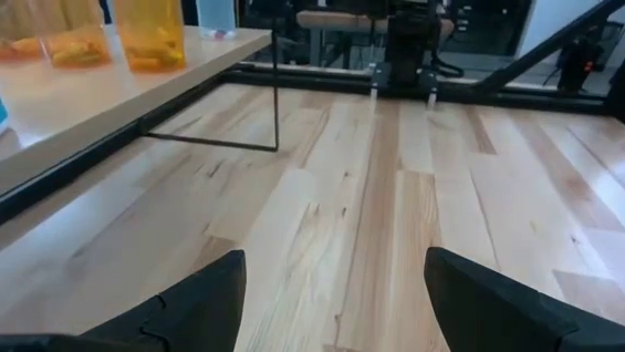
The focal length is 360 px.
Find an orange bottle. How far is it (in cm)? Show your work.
Location: (147, 20)
Edge pixels: (120, 35), (183, 35)
Size in the image = 183 - 120 = 63 px
True size ≈ 4.1 cm
Distance from the camera = focal length · true size / size in the image = 360 · 4.1 / 63 = 23.4 cm
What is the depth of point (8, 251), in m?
0.307
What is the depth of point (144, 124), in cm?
52.8
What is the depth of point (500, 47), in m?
3.000
